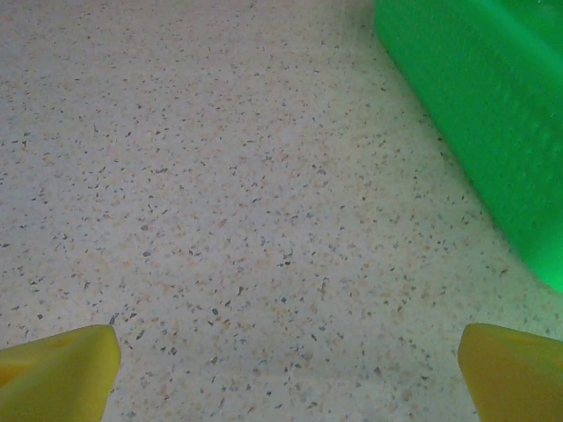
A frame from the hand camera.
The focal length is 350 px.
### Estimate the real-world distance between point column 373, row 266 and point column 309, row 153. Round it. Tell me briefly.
Straight line: 9cm.

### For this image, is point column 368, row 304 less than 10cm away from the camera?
no

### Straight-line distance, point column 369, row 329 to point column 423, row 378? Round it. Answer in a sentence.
That's roughly 3cm.

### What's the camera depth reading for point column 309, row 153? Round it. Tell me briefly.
Looks like 23cm.

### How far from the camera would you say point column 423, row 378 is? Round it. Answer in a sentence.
Point column 423, row 378 sits about 14cm away.

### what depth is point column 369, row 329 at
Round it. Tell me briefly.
Roughly 16cm from the viewpoint.

